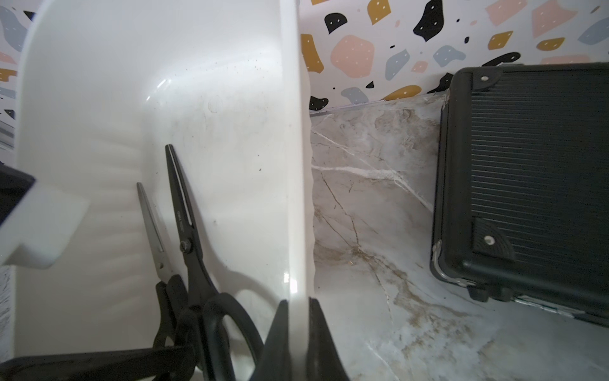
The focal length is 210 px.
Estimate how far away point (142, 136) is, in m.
0.150
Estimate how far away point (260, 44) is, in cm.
12.4
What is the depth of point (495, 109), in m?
0.198
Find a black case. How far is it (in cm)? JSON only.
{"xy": [521, 242], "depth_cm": 15.1}
